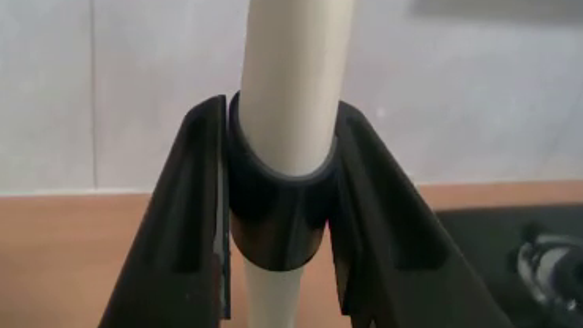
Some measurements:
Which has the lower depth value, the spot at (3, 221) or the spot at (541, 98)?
The spot at (3, 221)
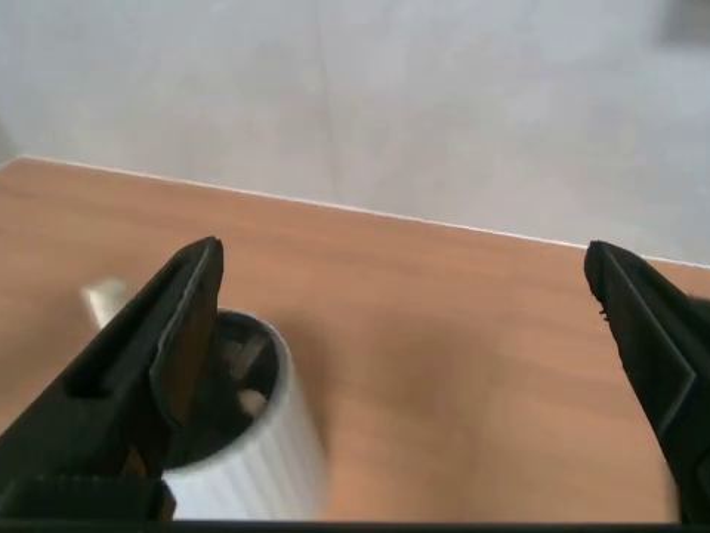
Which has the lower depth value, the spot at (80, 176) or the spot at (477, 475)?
The spot at (477, 475)
